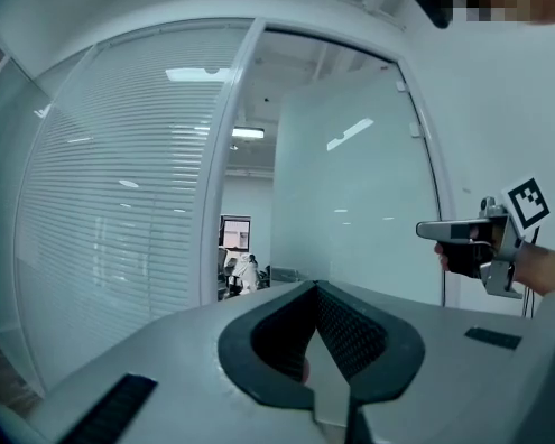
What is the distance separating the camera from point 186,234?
1.653 feet

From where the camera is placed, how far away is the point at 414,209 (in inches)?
24.21

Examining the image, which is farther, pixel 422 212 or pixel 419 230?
pixel 422 212

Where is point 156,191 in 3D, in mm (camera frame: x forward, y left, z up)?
(506, 398, 89)

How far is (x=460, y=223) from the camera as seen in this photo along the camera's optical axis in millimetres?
146

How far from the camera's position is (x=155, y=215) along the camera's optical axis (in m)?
0.50

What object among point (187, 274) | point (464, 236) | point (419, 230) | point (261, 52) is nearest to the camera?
point (464, 236)

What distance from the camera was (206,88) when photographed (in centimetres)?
55.1

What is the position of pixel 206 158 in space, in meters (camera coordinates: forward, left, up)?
(0.527, 0.238, 0.202)

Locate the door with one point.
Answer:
[342, 207]

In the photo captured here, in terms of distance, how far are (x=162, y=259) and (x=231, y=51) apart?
932 millimetres

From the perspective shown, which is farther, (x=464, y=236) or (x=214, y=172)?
(x=214, y=172)

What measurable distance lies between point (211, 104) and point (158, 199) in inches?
15.25

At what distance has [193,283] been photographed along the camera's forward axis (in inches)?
19.40

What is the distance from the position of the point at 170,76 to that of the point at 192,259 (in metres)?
0.76

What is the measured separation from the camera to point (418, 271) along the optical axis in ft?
1.90

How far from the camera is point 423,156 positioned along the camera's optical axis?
2.048 ft

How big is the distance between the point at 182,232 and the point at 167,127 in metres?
0.39
